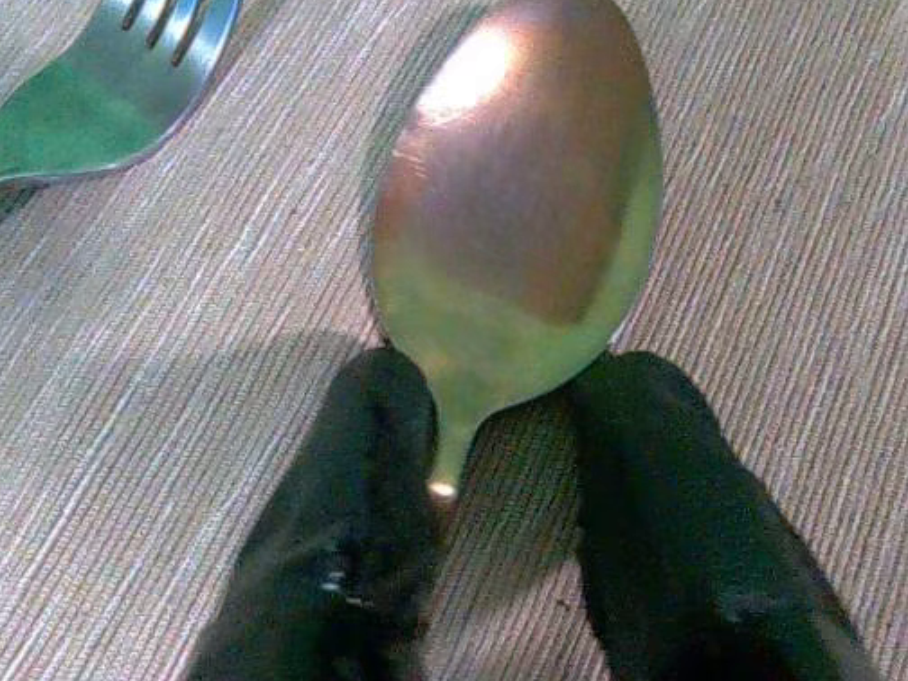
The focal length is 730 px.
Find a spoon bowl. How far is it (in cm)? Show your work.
Location: (519, 200)
Edge pixels: (375, 237), (653, 237)
Apparent size = 653 - 375 = 278 px
Actual size ~ 4.1 cm
Distance from the camera = focal length * actual size / apparent size = 730 * 4.1 / 278 = 10.8 cm
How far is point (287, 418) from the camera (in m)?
0.098
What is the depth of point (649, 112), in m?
0.111
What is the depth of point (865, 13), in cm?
11.9
